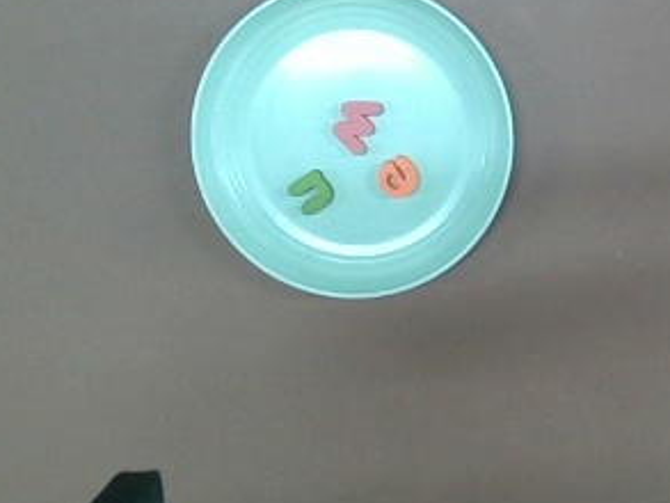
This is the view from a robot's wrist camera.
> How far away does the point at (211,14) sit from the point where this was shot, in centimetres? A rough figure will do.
The point at (211,14) sits 57 cm from the camera.
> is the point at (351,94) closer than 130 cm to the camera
yep
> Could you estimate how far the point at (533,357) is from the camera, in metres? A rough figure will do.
The depth of the point at (533,357) is 0.59 m.
